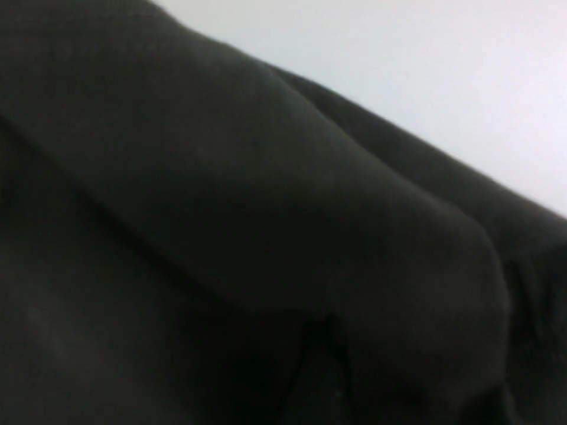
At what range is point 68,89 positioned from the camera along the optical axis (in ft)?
0.499

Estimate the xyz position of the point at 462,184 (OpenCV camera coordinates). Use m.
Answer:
(0.049, -0.008, 0.150)

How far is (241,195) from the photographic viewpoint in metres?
0.150

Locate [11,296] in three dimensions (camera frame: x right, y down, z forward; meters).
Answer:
(-0.079, 0.024, 0.153)

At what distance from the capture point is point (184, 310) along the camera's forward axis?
0.505 feet

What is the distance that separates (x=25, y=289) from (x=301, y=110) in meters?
0.095

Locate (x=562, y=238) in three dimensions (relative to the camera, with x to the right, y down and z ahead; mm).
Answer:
(77, 7, 151)

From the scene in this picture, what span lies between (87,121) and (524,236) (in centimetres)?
12.7

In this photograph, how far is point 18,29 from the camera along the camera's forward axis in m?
0.150

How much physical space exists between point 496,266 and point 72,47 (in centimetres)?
13.4

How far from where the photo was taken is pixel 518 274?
15.1cm

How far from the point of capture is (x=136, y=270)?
0.506 ft

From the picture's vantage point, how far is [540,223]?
0.150 m

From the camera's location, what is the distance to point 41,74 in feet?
0.497

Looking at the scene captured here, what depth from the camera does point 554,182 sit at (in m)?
0.148

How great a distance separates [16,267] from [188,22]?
3.35 inches

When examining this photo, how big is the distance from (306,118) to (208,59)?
32 mm
